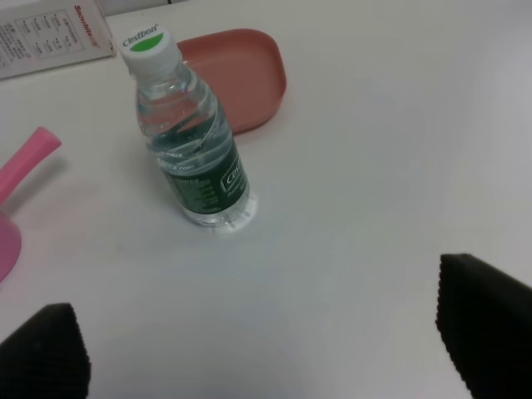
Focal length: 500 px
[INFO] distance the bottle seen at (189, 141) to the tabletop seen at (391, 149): 0.174 metres.
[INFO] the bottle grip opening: 0.052 metres.
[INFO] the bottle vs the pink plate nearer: The bottle.
